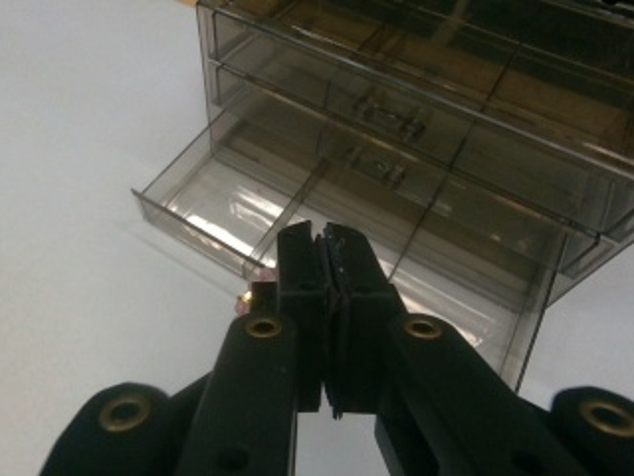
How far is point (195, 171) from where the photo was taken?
285 millimetres

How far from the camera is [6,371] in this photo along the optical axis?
8.05 inches

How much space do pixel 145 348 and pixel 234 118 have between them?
0.157 meters

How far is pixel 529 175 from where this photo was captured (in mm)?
201

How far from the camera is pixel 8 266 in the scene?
0.772 ft

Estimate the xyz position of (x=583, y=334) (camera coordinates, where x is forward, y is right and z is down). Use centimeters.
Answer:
(25.6, 14.8, 5.4)

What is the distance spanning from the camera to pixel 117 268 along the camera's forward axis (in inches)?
9.60

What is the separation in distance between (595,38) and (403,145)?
0.473 feet

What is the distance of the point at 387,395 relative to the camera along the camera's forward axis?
0.078 meters

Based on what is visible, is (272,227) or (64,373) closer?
(64,373)

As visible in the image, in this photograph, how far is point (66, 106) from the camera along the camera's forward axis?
31.2 cm

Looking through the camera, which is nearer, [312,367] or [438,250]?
[312,367]

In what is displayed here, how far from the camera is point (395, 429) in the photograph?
0.073 m

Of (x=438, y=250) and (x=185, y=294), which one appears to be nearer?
(x=185, y=294)

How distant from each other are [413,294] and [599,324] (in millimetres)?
106

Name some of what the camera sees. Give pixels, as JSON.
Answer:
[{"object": "smoky clear drawer cabinet", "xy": [468, 110]}]

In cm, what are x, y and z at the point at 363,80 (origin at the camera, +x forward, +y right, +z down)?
(20.8, 2.2, -7.5)
